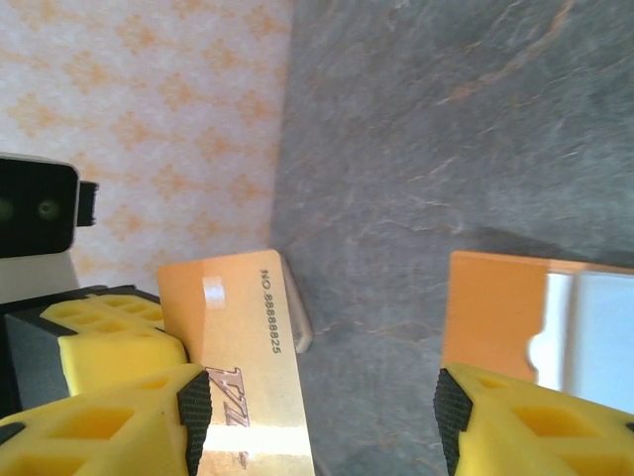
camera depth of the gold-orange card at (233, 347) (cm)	12
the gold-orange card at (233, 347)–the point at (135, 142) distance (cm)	56
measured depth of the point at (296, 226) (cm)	54
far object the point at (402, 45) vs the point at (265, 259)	point at (402, 45)
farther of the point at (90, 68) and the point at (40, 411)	point at (90, 68)
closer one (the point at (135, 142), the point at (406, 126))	point at (406, 126)
